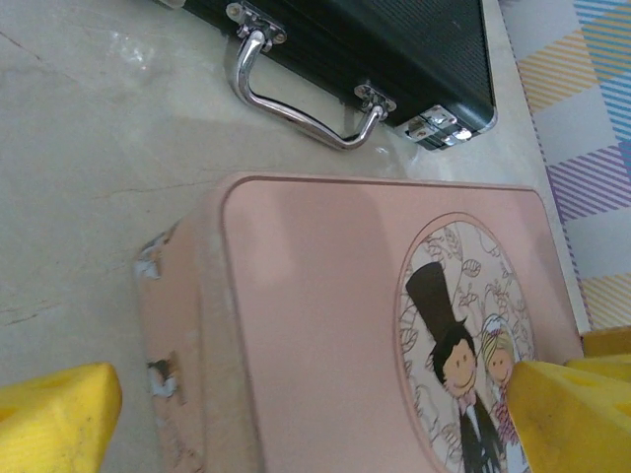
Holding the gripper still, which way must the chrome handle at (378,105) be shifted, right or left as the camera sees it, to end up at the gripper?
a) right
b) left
b

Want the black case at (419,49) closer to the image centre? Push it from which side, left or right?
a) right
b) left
a

